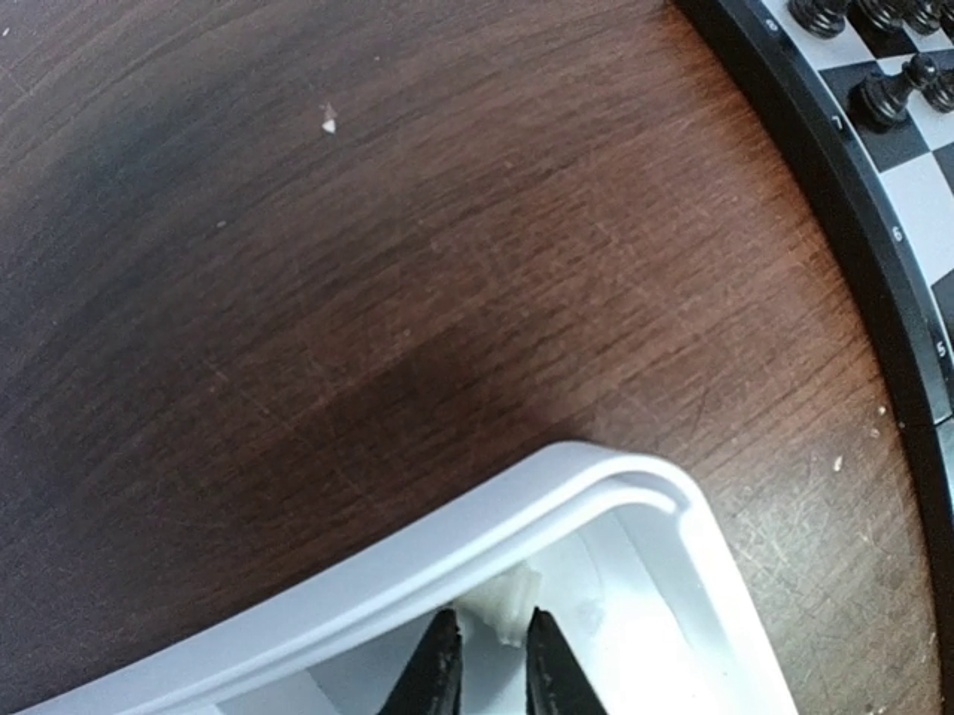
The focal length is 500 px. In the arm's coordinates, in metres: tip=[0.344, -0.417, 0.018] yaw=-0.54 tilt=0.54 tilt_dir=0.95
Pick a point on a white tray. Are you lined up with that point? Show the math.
White tray: pixel (644, 592)
Going straight down, the gripper lands at: (495, 632)
Error right in the image: about 0.033 m
Error up in the image: about 0.006 m
Image right, in the arm's axes = (cos(yaw), sin(yaw)) = (cos(-0.54), sin(-0.54)) = (0.858, -0.514)
Image up, in the arm's axes = (-sin(yaw), cos(yaw)) = (0.514, 0.858)
Move = error right * image right + error up * image up = 0.033 * (0.858, -0.514) + 0.006 * (0.514, 0.858) = (0.031, -0.012) m
Target = tip + move = (0.344, -0.417) + (0.031, -0.012) = (0.375, -0.429) m
Length of the move = sqrt(0.031^2 + (-0.012)^2) = 0.033 m
Lined up (within 0.02 m)? 0.033 >= 0.02, so no
